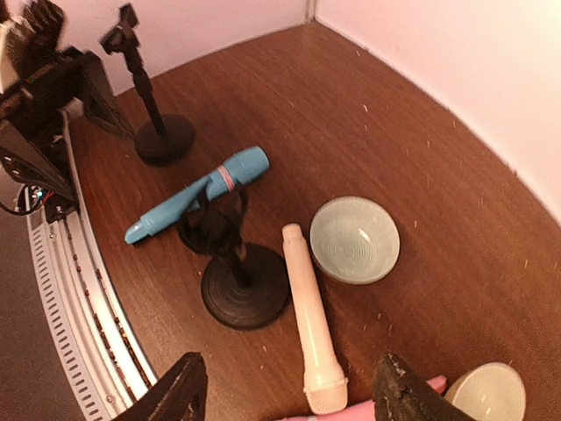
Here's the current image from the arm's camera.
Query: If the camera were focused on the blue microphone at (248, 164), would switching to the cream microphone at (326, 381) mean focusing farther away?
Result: no
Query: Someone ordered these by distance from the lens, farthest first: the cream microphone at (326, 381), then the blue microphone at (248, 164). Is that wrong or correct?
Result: wrong
